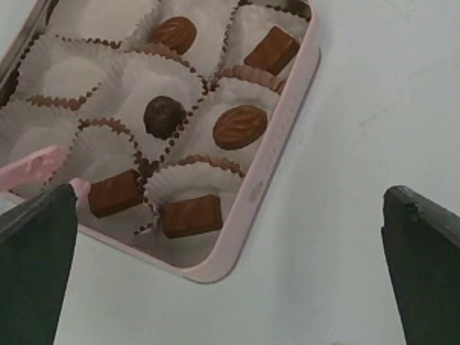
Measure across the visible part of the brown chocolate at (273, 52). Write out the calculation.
Real size ≈ 2.8 cm
Endpoints: (260, 68), (289, 35)
Size in the image = sqrt((289 - 260)^2 + (68 - 35)^2) = 44 px
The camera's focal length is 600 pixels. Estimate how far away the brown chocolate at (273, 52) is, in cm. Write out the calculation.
Depth = focal length * real size / size in the image = 600 * 2.8 / 44 = 38.2 cm
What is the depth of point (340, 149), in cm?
37.5
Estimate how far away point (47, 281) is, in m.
0.127
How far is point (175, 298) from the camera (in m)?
0.360
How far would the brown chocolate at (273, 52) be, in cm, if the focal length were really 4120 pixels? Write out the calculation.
Depth = focal length * real size / size in the image = 4120 * 2.8 / 44 = 262.2 cm
